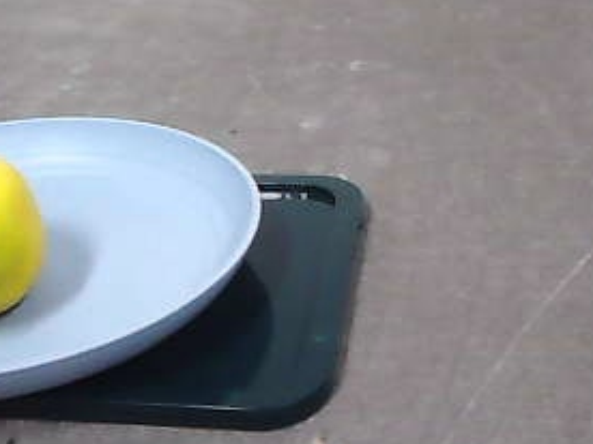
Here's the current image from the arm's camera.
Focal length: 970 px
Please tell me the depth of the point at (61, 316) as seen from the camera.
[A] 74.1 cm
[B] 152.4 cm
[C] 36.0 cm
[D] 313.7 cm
C

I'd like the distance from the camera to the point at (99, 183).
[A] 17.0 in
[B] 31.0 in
A

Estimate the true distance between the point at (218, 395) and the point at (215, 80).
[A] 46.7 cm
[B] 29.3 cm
B

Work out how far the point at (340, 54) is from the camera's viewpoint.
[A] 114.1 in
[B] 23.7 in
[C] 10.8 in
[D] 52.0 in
B

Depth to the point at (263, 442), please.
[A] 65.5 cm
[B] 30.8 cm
B

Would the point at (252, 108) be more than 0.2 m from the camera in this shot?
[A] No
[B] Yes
B

